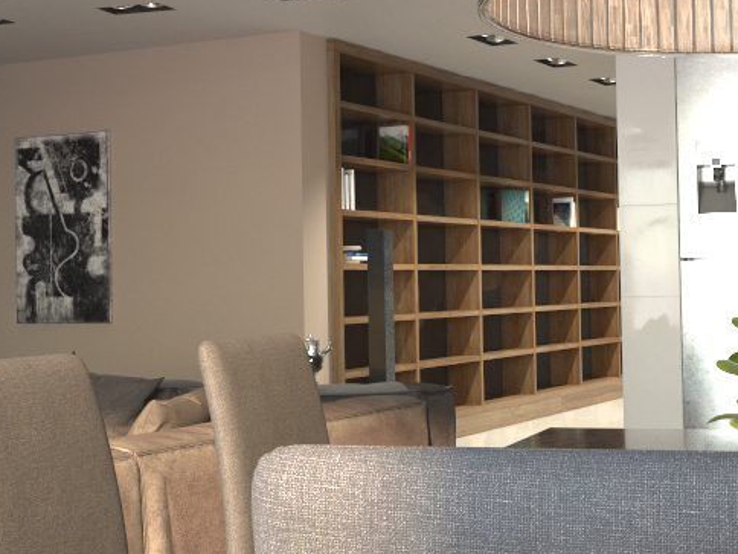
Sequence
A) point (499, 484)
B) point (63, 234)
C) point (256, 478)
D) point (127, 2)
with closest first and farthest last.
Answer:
point (499, 484) → point (256, 478) → point (127, 2) → point (63, 234)

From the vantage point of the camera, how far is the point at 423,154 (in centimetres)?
937

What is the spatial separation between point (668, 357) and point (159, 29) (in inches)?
133

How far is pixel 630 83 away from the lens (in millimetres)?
7373

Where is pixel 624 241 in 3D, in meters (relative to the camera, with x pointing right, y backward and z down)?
(1.43, -7.39, -0.20)

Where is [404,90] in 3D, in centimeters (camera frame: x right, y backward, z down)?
(24, -872, -121)

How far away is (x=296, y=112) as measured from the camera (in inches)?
302

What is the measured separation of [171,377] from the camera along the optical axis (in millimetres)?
8139

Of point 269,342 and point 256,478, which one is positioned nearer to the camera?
point 256,478

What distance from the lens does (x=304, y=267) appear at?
7655mm

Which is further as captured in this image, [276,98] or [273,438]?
[276,98]

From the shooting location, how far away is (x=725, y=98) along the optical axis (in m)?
7.17

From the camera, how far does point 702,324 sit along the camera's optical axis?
23.7 ft

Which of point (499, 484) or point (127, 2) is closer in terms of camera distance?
point (499, 484)

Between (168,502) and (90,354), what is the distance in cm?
522

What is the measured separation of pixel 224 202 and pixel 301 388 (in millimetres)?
5537

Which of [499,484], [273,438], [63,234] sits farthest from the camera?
[63,234]

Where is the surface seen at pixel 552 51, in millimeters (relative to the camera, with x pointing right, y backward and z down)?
(1155, -8332, -1419)

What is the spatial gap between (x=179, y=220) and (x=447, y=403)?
3.74 metres

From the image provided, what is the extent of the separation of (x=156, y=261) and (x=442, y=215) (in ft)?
7.54

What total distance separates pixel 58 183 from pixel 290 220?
1.72m

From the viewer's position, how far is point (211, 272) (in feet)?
26.2

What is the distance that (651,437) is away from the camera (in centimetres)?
244
